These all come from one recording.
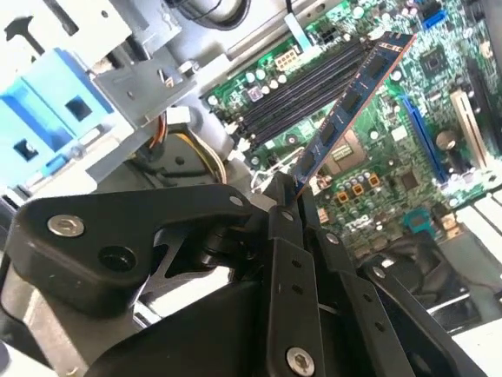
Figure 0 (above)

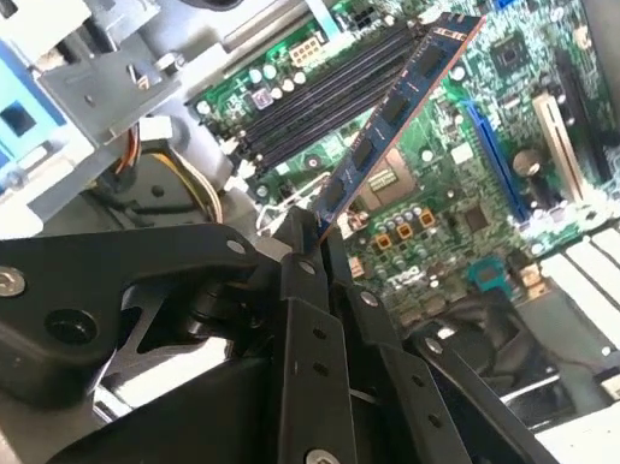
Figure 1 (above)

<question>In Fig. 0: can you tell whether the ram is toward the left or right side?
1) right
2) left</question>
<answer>1</answer>
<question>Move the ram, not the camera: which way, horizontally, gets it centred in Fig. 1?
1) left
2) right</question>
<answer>1</answer>
